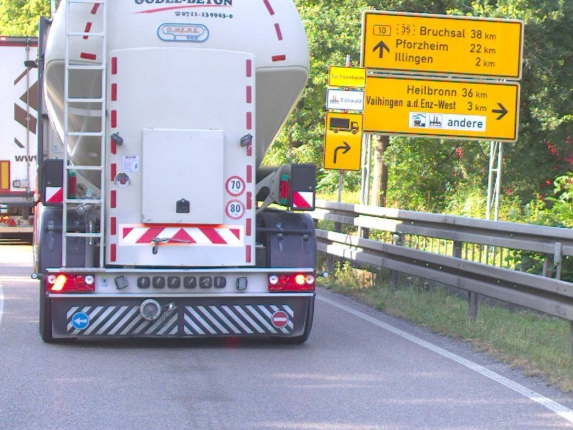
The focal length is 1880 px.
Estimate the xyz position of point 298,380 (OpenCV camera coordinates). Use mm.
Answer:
(88, 1276, 14611)

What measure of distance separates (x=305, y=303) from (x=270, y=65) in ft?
7.22

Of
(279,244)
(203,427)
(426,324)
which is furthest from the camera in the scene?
(426,324)

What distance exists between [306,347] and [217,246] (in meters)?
1.46

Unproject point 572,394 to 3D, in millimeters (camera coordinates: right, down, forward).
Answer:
(2102, 1308, 13788)

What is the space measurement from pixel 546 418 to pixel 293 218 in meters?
5.44

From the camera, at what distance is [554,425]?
12023mm

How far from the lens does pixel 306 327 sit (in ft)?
55.5

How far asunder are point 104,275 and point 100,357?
0.77 m

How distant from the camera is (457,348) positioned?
17575 mm

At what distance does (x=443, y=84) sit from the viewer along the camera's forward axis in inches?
1242

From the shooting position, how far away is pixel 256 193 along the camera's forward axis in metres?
16.9

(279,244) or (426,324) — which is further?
(426,324)

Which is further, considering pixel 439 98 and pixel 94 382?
pixel 439 98

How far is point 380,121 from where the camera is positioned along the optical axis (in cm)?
2917

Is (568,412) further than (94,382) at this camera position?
No

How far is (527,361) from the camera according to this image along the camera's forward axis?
15.9 meters

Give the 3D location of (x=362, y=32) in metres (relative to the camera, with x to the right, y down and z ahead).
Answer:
(1.52, -3.61, 37.50)

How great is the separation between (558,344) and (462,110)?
1395 cm

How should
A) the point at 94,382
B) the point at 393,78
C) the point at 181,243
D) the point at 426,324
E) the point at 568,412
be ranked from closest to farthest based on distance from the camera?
the point at 568,412 → the point at 94,382 → the point at 181,243 → the point at 426,324 → the point at 393,78

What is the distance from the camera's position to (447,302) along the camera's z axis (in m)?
21.9

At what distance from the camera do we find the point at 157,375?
14.9 m

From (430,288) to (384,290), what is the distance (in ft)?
3.40
